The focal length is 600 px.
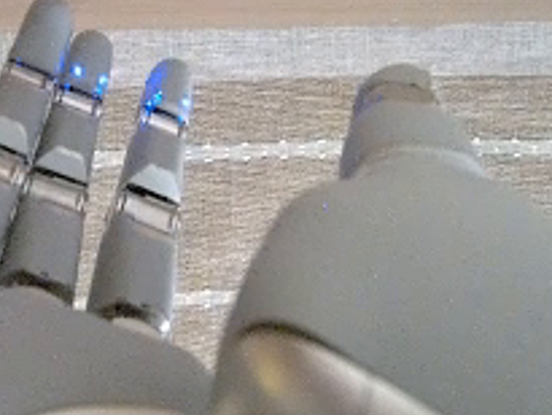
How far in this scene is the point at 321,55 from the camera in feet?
1.659

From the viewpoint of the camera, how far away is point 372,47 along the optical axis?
0.515m

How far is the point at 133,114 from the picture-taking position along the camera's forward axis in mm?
470

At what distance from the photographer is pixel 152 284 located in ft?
0.376

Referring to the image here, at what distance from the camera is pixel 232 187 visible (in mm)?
493

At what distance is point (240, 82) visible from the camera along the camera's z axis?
0.491 meters

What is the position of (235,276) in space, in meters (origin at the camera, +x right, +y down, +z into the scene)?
(-0.035, 0.050, 0.494)

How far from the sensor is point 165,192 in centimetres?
12.7

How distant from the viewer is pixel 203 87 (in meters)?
0.484

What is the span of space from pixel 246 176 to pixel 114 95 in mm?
123

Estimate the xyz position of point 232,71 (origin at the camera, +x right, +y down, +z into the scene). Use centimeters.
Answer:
(-3.6, -10.3, 48.9)

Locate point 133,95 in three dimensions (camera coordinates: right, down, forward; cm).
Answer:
(-11.5, -8.4, 47.0)

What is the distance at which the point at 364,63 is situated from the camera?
1.683ft
